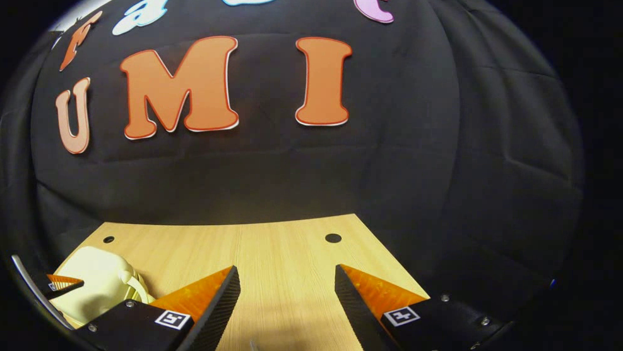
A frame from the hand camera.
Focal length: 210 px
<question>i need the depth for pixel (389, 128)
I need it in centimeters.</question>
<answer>64.4 cm.</answer>
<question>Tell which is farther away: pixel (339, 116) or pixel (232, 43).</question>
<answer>Pixel (339, 116).</answer>
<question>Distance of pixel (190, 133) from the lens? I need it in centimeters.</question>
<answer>48.0 cm.</answer>
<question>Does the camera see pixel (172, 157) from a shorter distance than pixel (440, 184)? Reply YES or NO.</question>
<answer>YES.</answer>
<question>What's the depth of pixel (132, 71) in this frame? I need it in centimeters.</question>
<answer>33.3 cm.</answer>
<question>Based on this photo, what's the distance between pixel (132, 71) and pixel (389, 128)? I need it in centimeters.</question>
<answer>83.8 cm.</answer>
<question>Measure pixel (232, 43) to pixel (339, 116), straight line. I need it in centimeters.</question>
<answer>38.9 cm.</answer>
